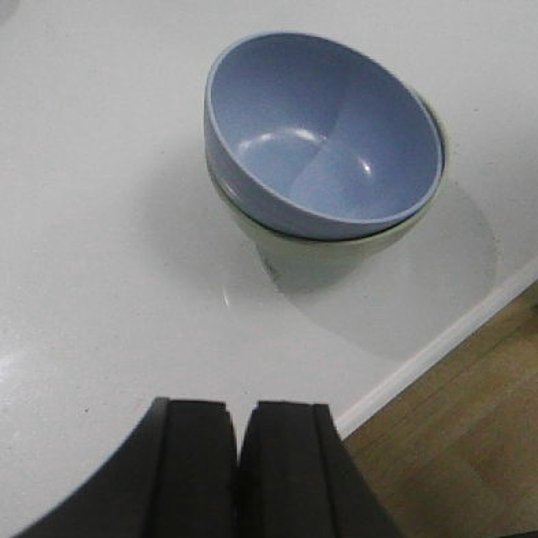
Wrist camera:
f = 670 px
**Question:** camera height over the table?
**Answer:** The camera is 34.2 centimeters above the table.

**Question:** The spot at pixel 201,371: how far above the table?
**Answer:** Relative to the table, the height of the spot at pixel 201,371 is 0.0 centimeters.

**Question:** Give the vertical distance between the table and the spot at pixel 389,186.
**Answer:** Measured up from the table, the spot at pixel 389,186 is at 2.5 centimeters.

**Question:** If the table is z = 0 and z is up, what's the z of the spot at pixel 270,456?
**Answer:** Measured up from the table, the spot at pixel 270,456 is at 24.6 centimeters.

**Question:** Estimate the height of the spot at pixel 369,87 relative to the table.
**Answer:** Measured up from the table, the spot at pixel 369,87 is at 5.1 centimeters.

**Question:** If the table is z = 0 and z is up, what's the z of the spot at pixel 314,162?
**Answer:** The spot at pixel 314,162 is 2.2 centimeters above the table.

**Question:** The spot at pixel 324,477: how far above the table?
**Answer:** The spot at pixel 324,477 is 24.8 centimeters above the table.

